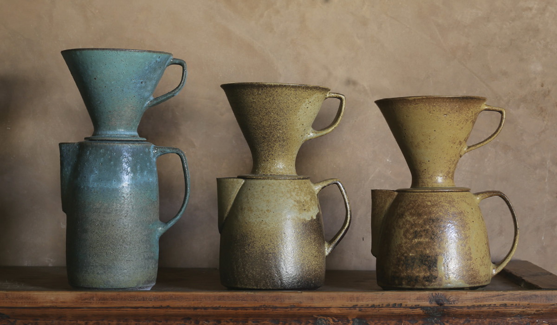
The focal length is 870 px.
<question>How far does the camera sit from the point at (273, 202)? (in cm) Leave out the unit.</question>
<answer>95.7</answer>
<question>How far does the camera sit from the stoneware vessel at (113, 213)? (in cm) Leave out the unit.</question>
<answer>94.2</answer>
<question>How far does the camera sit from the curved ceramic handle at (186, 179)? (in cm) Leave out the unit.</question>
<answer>99.9</answer>
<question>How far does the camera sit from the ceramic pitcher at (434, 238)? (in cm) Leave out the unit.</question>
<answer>94.6</answer>
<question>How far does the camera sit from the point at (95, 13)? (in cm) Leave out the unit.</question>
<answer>116.9</answer>
